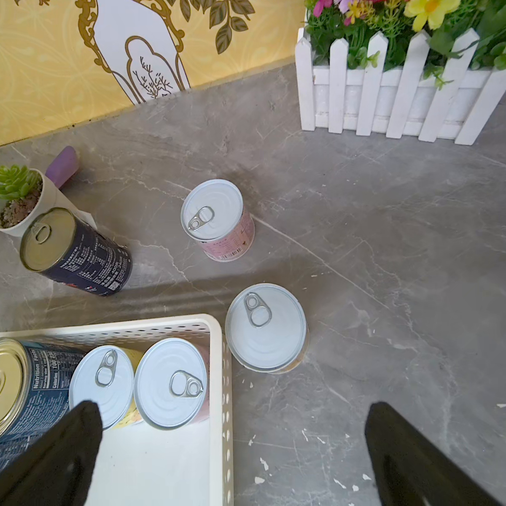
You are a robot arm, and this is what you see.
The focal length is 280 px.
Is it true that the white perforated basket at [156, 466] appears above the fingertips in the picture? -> no
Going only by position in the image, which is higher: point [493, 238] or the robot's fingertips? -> point [493, 238]
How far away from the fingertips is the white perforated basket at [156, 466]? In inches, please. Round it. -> 11 inches
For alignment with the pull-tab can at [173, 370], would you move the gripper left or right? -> left
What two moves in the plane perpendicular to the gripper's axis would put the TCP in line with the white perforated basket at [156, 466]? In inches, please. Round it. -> left 3 inches, then down 9 inches
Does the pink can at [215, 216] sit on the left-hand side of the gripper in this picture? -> yes
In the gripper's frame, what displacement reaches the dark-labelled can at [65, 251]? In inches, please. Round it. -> left 7 inches, then down 2 inches, then forward 8 inches
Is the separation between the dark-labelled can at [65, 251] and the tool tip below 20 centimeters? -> no
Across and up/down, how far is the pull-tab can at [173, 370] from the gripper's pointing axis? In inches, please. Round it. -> left 2 inches, then down 5 inches
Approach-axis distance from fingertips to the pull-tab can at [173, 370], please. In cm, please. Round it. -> 13 centimeters
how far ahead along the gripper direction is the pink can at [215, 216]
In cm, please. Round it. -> 25 centimeters
